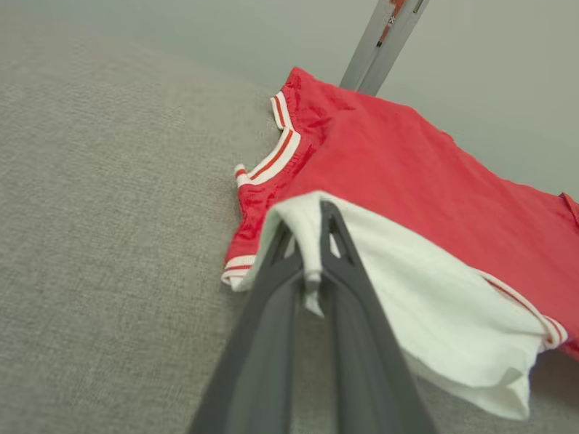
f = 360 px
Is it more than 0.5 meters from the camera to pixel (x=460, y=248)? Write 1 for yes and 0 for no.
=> 0
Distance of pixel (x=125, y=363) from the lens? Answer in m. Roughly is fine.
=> 0.15 meters.
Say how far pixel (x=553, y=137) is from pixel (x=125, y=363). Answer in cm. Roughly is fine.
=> 89 centimeters.
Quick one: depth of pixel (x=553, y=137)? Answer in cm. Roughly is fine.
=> 73 centimeters.
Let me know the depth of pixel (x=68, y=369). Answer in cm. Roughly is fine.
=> 14 centimeters.
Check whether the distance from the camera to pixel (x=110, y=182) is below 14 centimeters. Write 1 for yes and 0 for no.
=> 0
